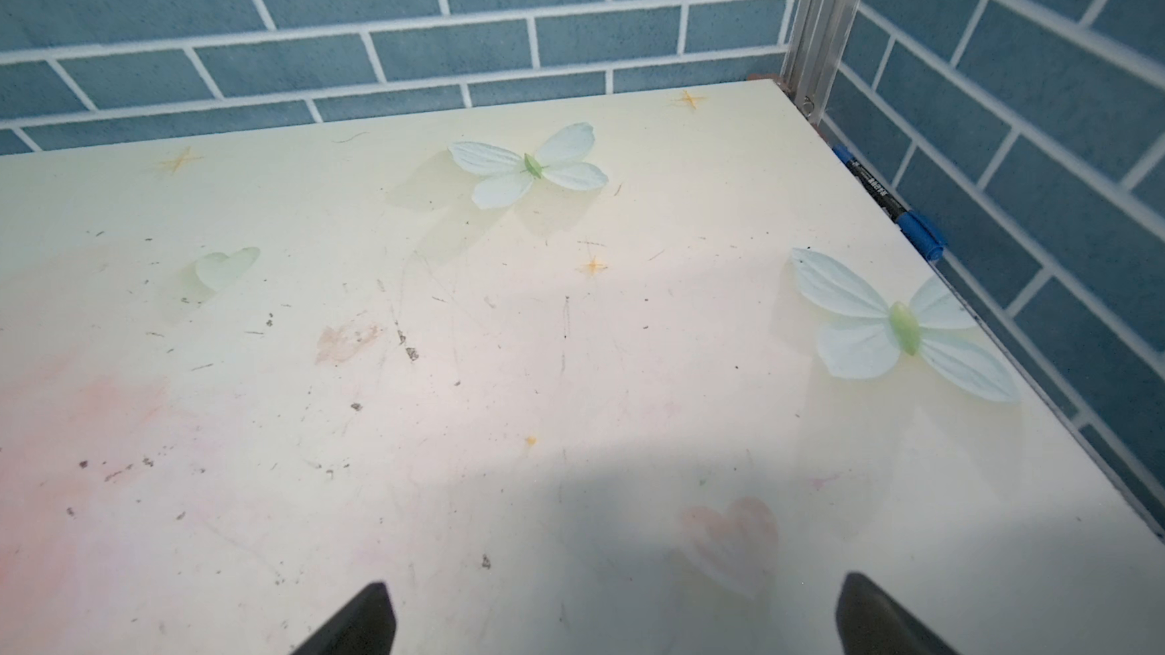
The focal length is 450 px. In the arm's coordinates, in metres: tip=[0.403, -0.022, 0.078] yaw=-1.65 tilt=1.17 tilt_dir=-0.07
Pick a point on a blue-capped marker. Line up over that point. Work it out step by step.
Blue-capped marker: at (889, 203)
Where the gripper would land: (610, 649)
Offset right in the picture ≈ 0.192 m
Offset up in the picture ≈ 0.245 m
Picture right, in the arm's axes = (cos(yaw), sin(yaw)) = (cos(-1.65), sin(-1.65)) = (-0.079, -0.997)
Picture up, in the arm's axes = (-sin(yaw), cos(yaw)) = (0.997, -0.079)
Move = offset right × picture right + offset up × picture up = 0.192 × (-0.079, -0.997) + 0.245 × (0.997, -0.079) = (0.229, -0.211) m
Target = tip + move = (0.403, -0.022) + (0.229, -0.211) = (0.632, -0.233) m
Distance to move = √(0.229² + (-0.211)²) = 0.311 m
Lined up before the move (within 0.02 m)? 0.311 ≥ 0.02, so no
